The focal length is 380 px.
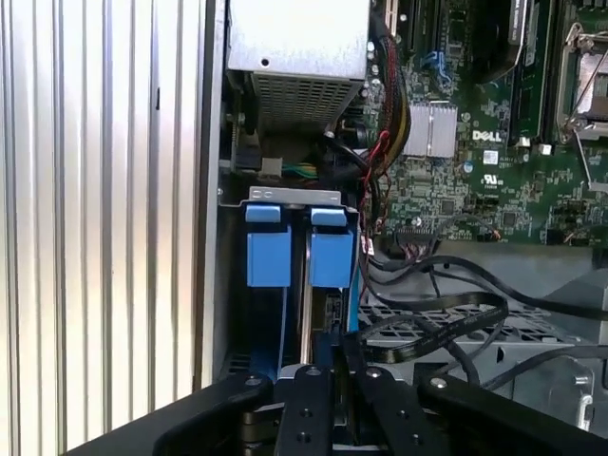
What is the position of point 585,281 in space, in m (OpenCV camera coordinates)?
(0.210, 0.036, 0.277)

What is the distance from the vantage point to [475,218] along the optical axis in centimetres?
33.1

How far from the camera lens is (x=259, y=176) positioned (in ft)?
0.728

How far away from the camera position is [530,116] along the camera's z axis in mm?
304

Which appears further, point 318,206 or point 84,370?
point 84,370

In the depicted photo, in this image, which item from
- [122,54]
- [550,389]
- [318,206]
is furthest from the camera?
[122,54]

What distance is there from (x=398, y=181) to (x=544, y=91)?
5.40 inches

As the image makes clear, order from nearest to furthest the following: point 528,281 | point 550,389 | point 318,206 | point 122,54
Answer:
point 318,206, point 550,389, point 122,54, point 528,281

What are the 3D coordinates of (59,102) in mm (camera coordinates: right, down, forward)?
(-202, -108, 308)

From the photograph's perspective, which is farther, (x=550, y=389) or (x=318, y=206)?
(x=550, y=389)

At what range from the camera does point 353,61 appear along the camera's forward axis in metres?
0.168

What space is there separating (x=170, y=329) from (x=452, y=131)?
0.296 metres

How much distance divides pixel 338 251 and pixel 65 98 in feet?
0.905

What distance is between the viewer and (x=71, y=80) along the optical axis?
0.308 metres

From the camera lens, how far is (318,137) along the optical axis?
0.305m

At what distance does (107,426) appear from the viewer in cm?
33.1

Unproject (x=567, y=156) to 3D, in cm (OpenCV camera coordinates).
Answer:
(23.7, -6.9, 33.3)

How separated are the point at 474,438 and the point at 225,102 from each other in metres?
0.160

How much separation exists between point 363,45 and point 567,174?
10.67 inches

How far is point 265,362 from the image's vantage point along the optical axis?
0.251m

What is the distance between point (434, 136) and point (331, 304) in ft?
0.635

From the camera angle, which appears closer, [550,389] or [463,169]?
[550,389]

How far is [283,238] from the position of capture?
18.2cm
